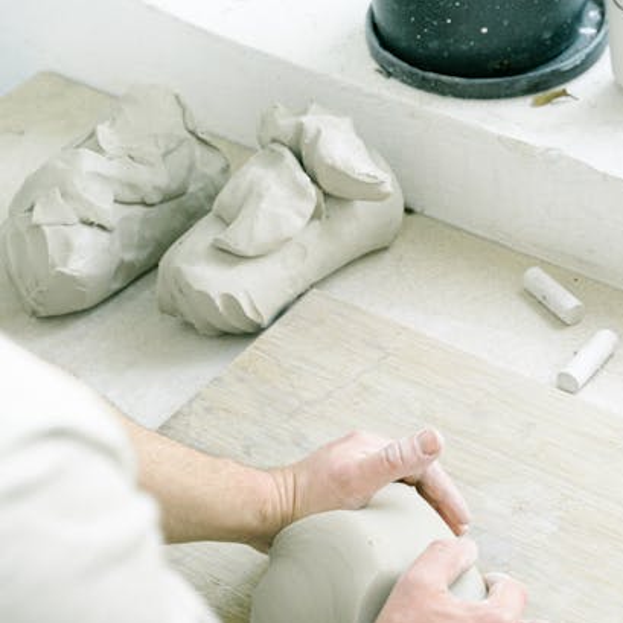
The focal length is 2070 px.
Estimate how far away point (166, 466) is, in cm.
140.4
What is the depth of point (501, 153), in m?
1.655
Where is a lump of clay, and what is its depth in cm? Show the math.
Location: (281, 224)
Endpoints: (177, 316), (366, 148)
Size in the image = √((366 - 177)² + (316 - 148)²) = 253 px
True size ≈ 19.7 cm
Distance = focal length · true size / size in the image = 2070 · 19.7 / 253 = 161.2 cm
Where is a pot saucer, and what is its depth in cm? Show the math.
Location: (515, 83)
Endpoints: (387, 73), (603, 46)
Size in the image = √((603 - 387)² + (73 - 46)²) = 218 px
True size ≈ 17.7 cm
Distance = focal length · true size / size in the image = 2070 · 17.7 / 218 = 168.1 cm
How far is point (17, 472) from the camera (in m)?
0.932
